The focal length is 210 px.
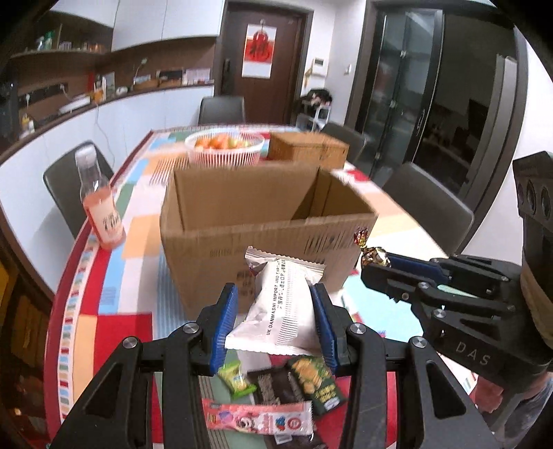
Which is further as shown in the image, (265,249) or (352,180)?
(352,180)

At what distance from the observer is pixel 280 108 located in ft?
7.439

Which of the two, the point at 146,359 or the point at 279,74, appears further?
the point at 279,74

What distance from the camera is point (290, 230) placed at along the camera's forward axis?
0.637ft

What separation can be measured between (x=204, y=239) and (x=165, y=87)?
200.3cm

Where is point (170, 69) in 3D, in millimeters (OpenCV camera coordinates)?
(-1011, -1617, 1424)

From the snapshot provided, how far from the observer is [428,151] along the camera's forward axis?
2.472 meters

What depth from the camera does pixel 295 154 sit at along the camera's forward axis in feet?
1.976

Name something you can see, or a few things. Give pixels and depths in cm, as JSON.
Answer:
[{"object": "wicker box", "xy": [308, 150], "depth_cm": 61.4}, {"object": "white snack packet", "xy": [283, 304], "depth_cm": 9.8}, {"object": "open cardboard box", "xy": [263, 235], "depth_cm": 18.8}, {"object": "pink drink bottle", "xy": [100, 207], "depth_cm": 27.0}]

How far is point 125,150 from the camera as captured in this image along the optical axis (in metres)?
1.547

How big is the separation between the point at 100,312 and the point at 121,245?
0.148 meters

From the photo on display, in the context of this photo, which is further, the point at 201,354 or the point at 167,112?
the point at 167,112

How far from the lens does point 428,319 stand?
0.084 metres

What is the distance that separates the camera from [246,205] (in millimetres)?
333

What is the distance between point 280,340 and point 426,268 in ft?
0.393

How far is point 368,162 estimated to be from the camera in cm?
179.2

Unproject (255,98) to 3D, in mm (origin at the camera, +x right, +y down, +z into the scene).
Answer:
(-213, -1590, 2107)

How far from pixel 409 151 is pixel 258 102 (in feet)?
5.730
